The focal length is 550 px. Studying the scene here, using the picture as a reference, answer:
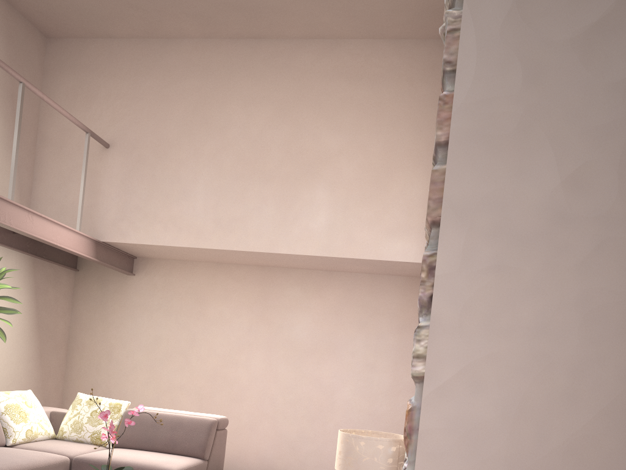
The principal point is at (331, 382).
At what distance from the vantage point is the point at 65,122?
5605 millimetres

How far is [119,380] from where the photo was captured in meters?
6.22

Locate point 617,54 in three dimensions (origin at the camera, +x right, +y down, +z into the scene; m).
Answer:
(0.25, -0.29, 0.49)

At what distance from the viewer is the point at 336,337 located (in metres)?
5.83

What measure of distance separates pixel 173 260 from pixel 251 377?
1583 millimetres

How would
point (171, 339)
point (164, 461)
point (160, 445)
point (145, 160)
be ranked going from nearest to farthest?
point (164, 461) → point (160, 445) → point (145, 160) → point (171, 339)

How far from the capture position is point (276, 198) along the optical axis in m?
5.24

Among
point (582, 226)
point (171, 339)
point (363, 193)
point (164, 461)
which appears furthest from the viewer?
point (171, 339)

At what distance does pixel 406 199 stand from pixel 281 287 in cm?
164

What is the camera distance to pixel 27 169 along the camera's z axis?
5570 millimetres

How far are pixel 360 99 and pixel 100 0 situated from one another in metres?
2.47

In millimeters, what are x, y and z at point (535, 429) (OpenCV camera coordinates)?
(185, 42, 502)

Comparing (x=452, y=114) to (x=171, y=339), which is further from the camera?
(x=171, y=339)

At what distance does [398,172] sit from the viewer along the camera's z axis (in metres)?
5.06

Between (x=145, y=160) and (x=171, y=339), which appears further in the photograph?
(x=171, y=339)

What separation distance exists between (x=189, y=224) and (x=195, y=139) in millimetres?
826

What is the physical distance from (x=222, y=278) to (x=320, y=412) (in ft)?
5.93

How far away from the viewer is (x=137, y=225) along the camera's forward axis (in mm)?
5468

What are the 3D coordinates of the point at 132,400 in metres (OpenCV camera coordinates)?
(-2.23, 0.19, 6.19)

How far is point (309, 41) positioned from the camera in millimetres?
5204

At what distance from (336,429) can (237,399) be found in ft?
3.70

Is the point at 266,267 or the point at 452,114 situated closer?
the point at 452,114

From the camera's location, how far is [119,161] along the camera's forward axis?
18.1 ft
